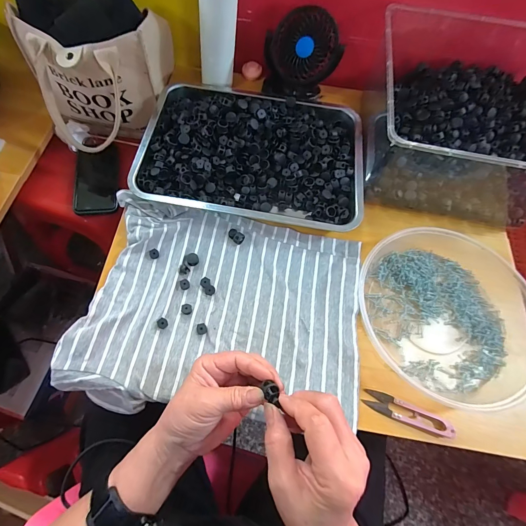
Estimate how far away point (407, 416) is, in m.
0.36
